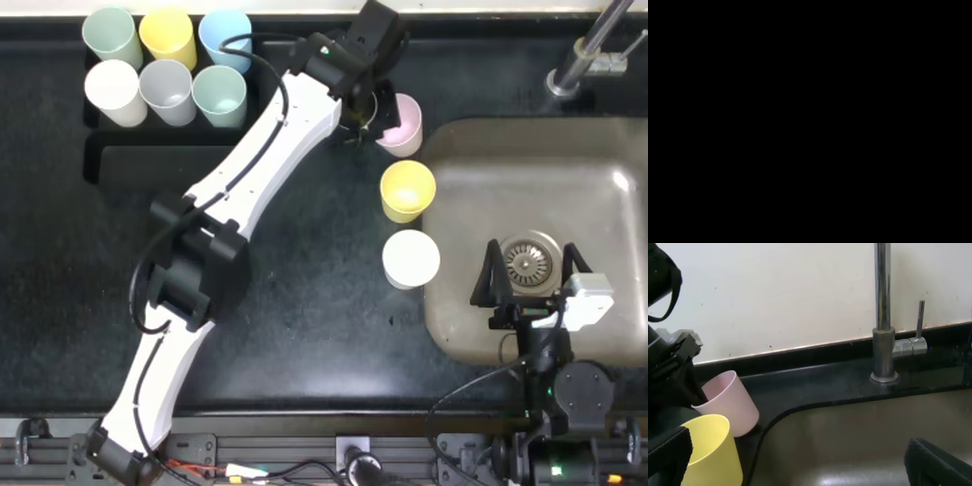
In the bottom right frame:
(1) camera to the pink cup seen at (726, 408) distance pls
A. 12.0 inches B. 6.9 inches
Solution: A.
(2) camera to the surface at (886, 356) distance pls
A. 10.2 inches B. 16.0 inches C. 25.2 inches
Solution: B.
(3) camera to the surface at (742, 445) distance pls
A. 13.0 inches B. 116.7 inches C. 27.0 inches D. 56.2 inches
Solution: A.
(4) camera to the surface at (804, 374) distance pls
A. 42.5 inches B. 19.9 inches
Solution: B.
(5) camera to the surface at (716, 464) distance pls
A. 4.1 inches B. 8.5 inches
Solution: B.
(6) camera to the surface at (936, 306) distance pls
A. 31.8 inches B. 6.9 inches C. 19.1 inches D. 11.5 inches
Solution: C.
